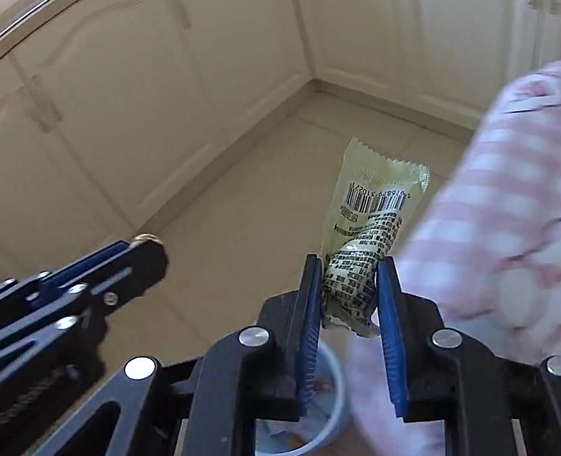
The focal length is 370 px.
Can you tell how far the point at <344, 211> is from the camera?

The estimated depth of the point at <344, 211> from the camera is 14.7 cm.

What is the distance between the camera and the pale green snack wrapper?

The camera is separated from the pale green snack wrapper by 14.4 cm.

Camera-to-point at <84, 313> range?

The point at <84, 313> has a depth from the camera of 10.5 cm.

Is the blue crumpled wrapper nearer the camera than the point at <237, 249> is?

No blue crumpled wrapper in view, so I can't say.

